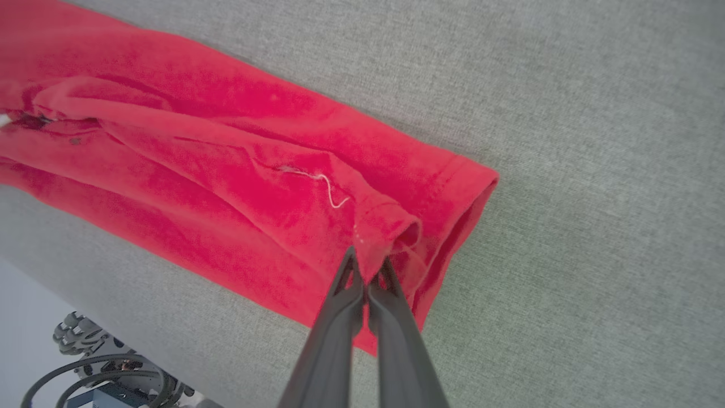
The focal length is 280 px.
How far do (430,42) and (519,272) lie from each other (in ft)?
0.389

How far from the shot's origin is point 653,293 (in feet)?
0.395

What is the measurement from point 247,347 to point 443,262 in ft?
0.428

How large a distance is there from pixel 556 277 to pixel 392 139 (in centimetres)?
9.9

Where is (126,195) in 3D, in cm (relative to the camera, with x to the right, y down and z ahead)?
(-13.7, -1.7, 15.9)

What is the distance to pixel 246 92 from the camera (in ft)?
0.470

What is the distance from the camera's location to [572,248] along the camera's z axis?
0.412ft

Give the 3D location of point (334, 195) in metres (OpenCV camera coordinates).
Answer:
(-0.013, -0.013, 0.128)

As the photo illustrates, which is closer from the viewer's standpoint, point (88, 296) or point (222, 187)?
point (222, 187)

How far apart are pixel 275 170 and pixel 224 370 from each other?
0.139m

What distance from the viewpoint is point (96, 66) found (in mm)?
158

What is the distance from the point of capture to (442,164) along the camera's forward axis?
0.114 m

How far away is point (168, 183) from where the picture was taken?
0.154 m

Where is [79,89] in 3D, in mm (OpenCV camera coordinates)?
(-160, -76, 150)

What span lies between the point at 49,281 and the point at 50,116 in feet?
0.472

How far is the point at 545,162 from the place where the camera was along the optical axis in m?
0.126

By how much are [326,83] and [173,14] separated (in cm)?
10.9

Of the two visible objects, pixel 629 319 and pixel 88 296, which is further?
pixel 88 296

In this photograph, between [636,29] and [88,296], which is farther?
[88,296]

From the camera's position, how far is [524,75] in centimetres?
12.7

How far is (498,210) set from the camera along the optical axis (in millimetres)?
131
